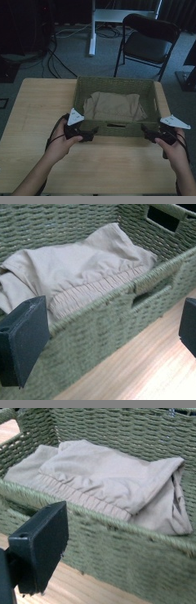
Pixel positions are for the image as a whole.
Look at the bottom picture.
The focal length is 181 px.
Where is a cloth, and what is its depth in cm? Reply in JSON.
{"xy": [109, 483], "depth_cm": 28.1}
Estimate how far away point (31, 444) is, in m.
0.383
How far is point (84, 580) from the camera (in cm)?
22.1
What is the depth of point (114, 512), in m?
0.242
